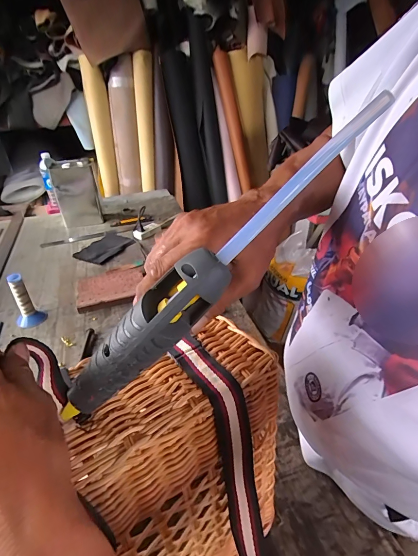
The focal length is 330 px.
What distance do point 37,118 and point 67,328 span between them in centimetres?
184.6

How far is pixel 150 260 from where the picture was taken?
0.867ft

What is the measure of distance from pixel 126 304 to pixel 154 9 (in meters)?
2.194

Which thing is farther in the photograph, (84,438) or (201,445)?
(201,445)

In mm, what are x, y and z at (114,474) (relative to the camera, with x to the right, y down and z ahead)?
(-63, 132, 220)

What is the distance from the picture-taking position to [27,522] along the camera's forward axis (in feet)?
0.400

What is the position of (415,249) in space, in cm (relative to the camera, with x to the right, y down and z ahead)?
(14.5, -2.0, 23.0)

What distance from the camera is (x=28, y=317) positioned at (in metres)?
0.830

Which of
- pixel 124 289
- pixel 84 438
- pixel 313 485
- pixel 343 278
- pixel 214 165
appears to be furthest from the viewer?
pixel 214 165

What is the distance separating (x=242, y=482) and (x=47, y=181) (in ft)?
4.983

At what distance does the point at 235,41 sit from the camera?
2208 millimetres

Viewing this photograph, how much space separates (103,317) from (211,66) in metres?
2.036

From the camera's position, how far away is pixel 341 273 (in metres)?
0.305

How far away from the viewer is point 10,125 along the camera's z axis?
82.32 inches

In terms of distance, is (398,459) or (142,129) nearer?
(398,459)

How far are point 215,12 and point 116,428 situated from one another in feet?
8.380

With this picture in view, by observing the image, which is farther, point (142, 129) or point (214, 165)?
point (214, 165)

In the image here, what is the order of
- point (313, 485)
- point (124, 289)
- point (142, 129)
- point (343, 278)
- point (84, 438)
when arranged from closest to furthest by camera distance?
point (84, 438), point (343, 278), point (313, 485), point (124, 289), point (142, 129)

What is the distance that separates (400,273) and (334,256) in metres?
0.093

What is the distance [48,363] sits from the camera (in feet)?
0.772

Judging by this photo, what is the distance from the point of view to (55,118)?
6.998 feet

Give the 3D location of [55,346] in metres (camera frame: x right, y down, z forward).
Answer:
(-0.361, 0.162, 0.772)

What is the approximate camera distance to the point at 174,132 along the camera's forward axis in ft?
7.039
